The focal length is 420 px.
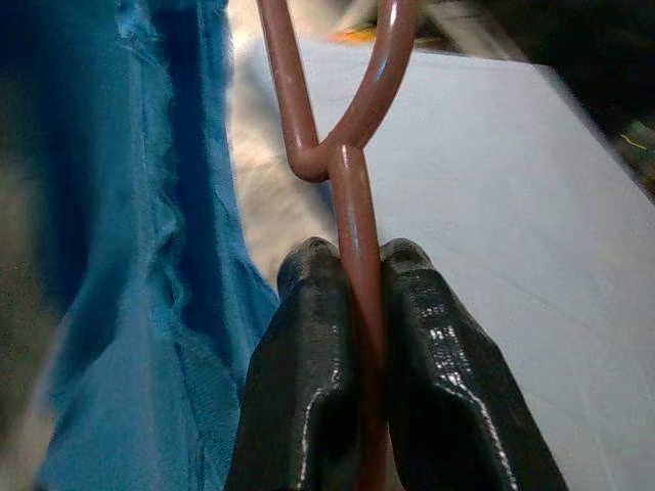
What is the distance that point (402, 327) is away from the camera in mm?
66

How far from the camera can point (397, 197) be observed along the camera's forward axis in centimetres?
38.4

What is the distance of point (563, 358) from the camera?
401mm

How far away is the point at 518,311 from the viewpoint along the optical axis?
398mm

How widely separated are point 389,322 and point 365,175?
0.033 metres

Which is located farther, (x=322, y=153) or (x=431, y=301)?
(x=322, y=153)

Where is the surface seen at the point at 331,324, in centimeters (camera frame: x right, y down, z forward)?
(0.1, 1.3, 6.4)

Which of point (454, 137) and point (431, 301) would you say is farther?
point (454, 137)

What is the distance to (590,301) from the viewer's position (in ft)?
1.605

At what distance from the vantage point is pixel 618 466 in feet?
1.197

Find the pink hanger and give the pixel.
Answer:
(343, 123)

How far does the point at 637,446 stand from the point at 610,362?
82 millimetres

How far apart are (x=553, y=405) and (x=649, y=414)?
0.557 ft

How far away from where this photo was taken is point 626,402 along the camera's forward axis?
42.4 cm

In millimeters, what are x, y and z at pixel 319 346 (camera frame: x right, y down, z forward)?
(-1, 15, 61)

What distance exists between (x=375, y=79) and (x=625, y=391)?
19.67 inches

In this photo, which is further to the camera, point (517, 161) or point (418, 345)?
point (517, 161)

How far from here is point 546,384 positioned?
0.367m
